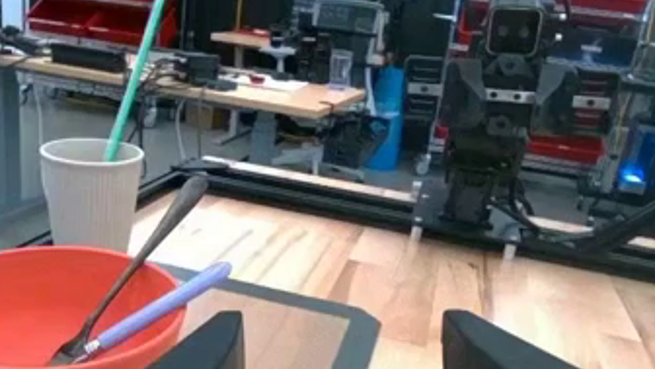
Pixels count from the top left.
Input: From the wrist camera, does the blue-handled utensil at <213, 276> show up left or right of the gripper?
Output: left
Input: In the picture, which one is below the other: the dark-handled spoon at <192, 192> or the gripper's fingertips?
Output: the gripper's fingertips
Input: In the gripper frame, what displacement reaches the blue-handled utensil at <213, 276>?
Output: left: 5.6 cm, down: 9.4 cm and forward: 24.2 cm
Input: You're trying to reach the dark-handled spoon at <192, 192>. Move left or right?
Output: left
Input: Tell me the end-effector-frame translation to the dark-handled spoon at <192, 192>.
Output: left: 7.9 cm, down: 6.7 cm and forward: 32.4 cm
